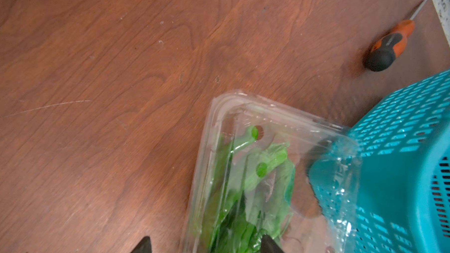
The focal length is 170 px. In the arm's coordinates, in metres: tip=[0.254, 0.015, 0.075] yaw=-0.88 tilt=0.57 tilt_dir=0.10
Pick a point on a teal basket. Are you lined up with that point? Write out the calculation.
Teal basket: pixel (401, 223)
Going straight down, the gripper lands at: (186, 201)
Offset right in the picture ≈ 0.137 m
Offset up in the picture ≈ -0.003 m
Picture right, in the arm's axes = (cos(yaw), sin(yaw)) = (cos(-0.88), sin(-0.88)) = (0.637, -0.771)
Picture up, in the arm's axes = (-sin(yaw), cos(yaw)) = (0.771, 0.637)
Move = offset right · picture right + offset up · picture up = 0.137 · (0.637, -0.771) + (-0.003) · (0.771, 0.637) = (0.085, -0.108) m
New position = tip + move = (0.254, 0.015) + (0.085, -0.108) = (0.339, -0.093) m
Distance to move = √(0.085² + (-0.108)²) = 0.137 m
Lined up (within 0.02 m)? 0.137 ≥ 0.02, so no
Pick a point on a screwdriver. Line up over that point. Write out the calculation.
Screwdriver: pixel (389, 47)
Going straight down, the gripper lands at: (186, 201)
Offset right in the picture ≈ 0.247 m
Offset up in the picture ≈ 0.161 m
Picture right, in the arm's axes = (cos(yaw), sin(yaw)) = (cos(-0.88), sin(-0.88)) = (0.637, -0.771)
Picture up, in the arm's axes = (-sin(yaw), cos(yaw)) = (0.771, 0.637)
Move = offset right · picture right + offset up · picture up = 0.247 · (0.637, -0.771) + 0.161 · (0.771, 0.637) = (0.281, -0.088) m
New position = tip + move = (0.254, 0.015) + (0.281, -0.088) = (0.535, -0.073) m
Distance to move = √(0.281² + (-0.088)²) = 0.294 m
Already lined up (within 0.02 m)? 0.294 ≥ 0.02, so no
